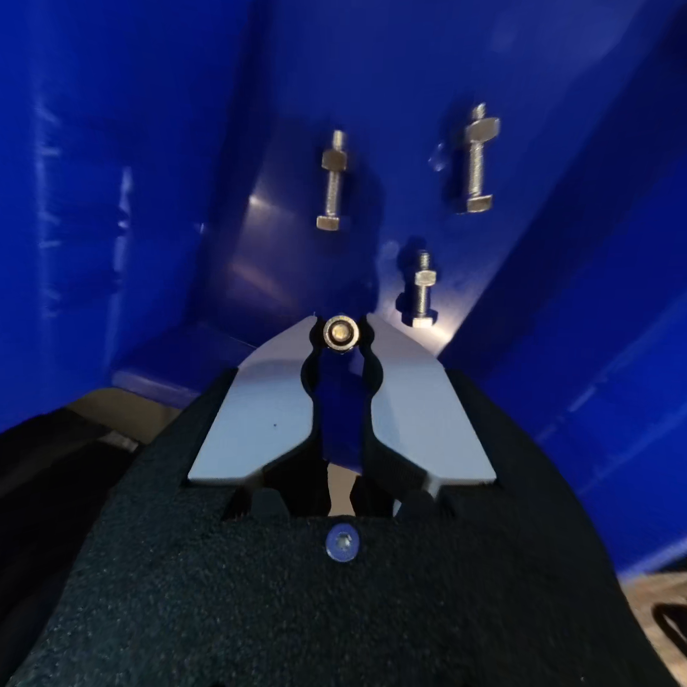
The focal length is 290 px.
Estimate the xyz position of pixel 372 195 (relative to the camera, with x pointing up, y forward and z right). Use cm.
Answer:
(7.1, 13.8, 1.4)

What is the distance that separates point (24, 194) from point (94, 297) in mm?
41

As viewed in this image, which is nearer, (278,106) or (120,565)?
(120,565)

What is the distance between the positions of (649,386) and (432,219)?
4.28 inches

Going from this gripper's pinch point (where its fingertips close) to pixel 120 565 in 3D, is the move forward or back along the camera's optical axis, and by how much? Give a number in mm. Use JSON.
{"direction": "back", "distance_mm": 94}

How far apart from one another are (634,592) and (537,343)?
2736 millimetres

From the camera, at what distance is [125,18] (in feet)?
0.234

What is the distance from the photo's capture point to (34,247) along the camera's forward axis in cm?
7.6

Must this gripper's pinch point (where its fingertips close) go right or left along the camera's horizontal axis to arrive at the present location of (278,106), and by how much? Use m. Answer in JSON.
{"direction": "left", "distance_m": 0.027}

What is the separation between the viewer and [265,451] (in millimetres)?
67

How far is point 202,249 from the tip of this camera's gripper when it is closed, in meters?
0.085

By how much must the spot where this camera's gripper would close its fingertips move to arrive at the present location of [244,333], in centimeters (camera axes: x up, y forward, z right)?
(-0.4, 3.4, -6.0)

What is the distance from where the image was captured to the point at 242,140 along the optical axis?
0.130 metres

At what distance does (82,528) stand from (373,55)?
1.173 feet

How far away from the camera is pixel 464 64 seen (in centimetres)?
11.5

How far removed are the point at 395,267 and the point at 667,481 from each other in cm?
12.9

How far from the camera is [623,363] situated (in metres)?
0.116

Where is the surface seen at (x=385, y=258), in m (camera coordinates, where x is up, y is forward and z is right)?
(0.045, 0.152, 0.022)

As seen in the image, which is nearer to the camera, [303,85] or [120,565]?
[120,565]

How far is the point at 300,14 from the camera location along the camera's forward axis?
110mm

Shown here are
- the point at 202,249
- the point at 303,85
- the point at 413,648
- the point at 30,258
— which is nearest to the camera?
the point at 413,648

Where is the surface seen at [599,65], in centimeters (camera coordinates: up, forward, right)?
(10.9, 11.3, 10.0)

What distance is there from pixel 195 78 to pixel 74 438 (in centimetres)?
28.7

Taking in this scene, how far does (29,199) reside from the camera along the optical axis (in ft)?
0.231

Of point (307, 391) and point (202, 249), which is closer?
point (307, 391)

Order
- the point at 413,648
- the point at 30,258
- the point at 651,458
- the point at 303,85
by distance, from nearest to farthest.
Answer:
the point at 413,648, the point at 30,258, the point at 651,458, the point at 303,85

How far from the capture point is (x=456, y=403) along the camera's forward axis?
0.262 ft
